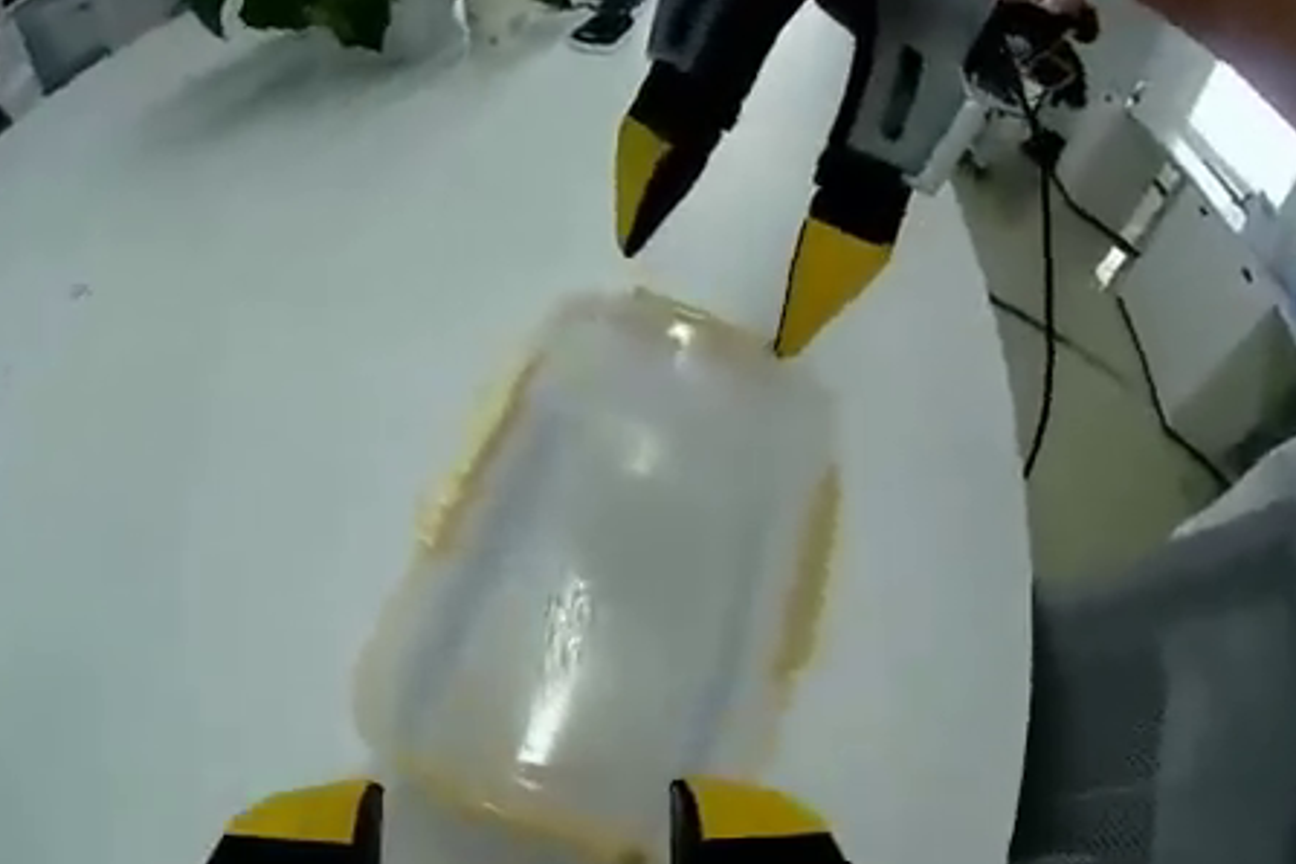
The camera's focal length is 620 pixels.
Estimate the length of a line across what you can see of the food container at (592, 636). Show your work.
Physical size ≈ 16.6 cm
Edges: (437, 503), (808, 651)
Size in pixels = √((808 − 437)² + (651 − 503)²) = 399 px
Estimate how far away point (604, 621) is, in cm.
23.5
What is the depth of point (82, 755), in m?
0.19
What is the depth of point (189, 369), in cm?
28.6
